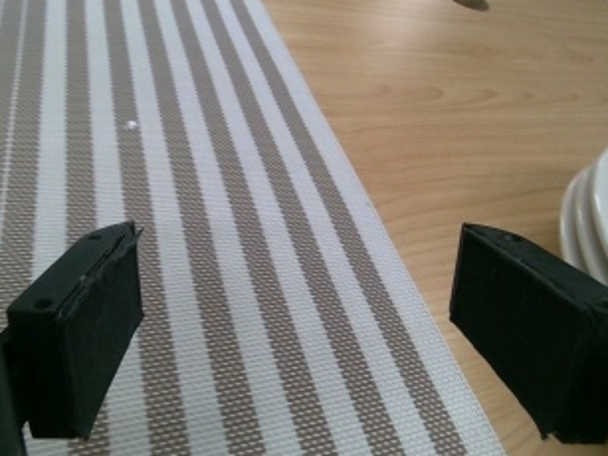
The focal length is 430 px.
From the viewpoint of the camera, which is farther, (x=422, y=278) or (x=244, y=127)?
(x=244, y=127)

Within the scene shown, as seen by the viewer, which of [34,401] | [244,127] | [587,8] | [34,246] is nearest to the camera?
[34,401]

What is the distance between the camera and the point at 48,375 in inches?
2.44

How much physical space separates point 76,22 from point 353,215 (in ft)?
0.65

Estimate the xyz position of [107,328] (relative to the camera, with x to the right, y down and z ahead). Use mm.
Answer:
(-36, 19, 76)

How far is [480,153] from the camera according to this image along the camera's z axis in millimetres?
271

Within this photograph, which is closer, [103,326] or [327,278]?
[103,326]

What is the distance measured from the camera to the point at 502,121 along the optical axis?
30.5cm

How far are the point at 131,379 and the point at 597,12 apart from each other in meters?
0.64

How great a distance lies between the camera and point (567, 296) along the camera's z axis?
0.07 meters

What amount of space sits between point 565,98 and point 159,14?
1.039ft

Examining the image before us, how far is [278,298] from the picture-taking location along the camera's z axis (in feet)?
0.54

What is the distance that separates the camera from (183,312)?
15.1cm

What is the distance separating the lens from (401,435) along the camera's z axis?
0.15 meters

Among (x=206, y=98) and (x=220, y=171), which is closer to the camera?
(x=220, y=171)

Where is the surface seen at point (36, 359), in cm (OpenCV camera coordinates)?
(-4.1, 2.0, 6.1)

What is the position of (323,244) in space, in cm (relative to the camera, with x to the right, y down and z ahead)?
(0.8, 0.7, 18.8)

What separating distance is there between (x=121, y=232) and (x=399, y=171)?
17.7cm

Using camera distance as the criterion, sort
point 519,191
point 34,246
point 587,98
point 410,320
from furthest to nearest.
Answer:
point 587,98, point 519,191, point 410,320, point 34,246

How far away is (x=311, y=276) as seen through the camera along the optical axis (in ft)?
0.58

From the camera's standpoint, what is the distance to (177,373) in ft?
0.45

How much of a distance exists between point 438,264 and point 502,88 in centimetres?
20.4

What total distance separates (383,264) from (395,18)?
266 mm
